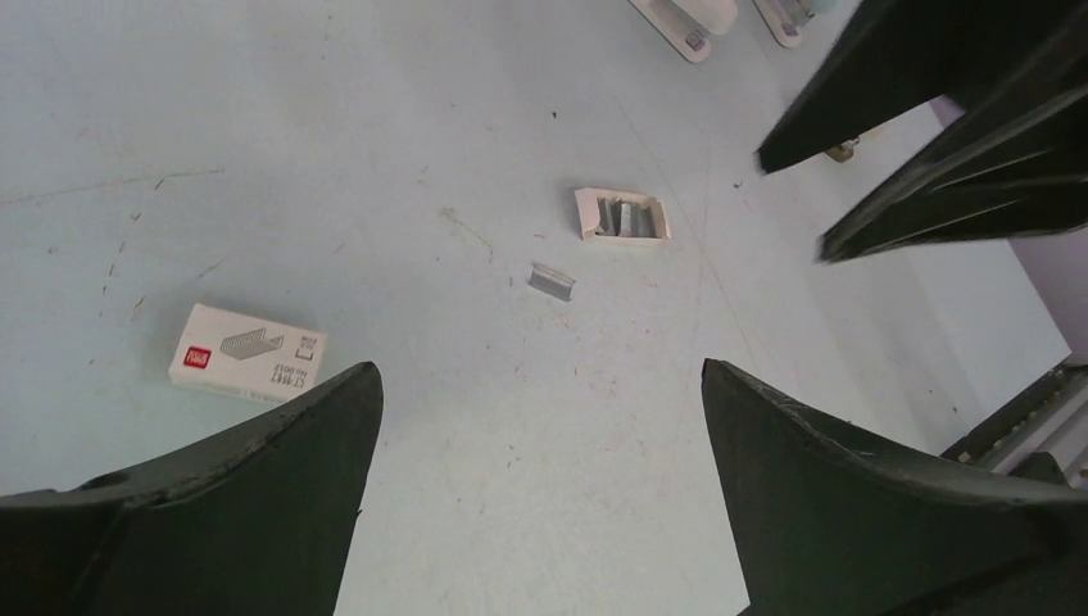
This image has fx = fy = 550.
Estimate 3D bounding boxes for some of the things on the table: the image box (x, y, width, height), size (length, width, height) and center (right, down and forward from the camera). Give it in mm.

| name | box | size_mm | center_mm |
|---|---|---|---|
| small open cardboard box | [575, 187, 96, 58] | [64, 40, 18] | [49, -56, 354] |

